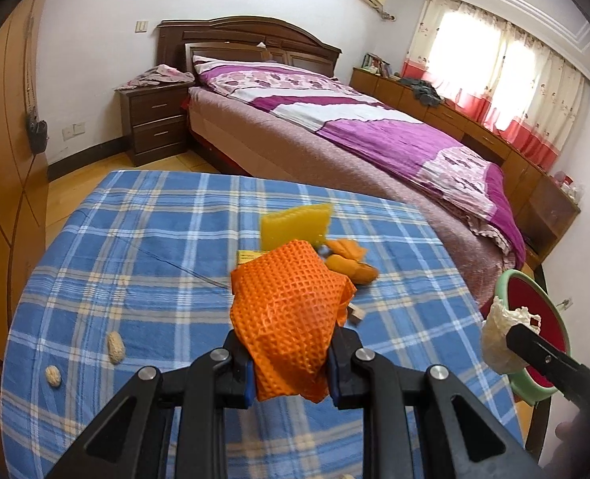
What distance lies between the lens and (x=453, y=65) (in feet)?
6.794

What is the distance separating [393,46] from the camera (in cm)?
248.6

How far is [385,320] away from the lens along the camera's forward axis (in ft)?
0.768

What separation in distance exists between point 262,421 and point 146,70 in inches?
77.59

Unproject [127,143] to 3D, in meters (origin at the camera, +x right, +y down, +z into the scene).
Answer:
(-1.152, -0.674, 1.310)

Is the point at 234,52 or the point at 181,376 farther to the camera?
the point at 234,52

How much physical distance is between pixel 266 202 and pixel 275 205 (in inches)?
0.56

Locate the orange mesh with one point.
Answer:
(289, 317)

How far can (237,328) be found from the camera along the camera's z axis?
85 mm

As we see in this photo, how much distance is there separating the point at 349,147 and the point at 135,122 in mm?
1263

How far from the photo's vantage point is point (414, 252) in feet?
1.084

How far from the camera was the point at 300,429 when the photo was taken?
0.143m

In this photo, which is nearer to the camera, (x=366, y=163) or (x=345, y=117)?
(x=366, y=163)

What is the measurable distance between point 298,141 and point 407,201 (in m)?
0.469

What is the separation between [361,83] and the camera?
2795mm

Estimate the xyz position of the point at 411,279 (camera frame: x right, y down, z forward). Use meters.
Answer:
(0.150, 0.050, 0.288)

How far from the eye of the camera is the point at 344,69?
2651mm

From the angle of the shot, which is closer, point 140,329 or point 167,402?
point 167,402
